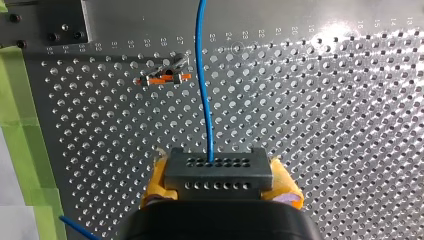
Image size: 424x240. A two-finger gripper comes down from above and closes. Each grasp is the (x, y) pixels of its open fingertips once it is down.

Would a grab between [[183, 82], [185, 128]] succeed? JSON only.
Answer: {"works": false, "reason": "finger_hits_object"}

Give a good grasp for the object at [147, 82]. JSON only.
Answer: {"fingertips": [[166, 54], [169, 92]]}

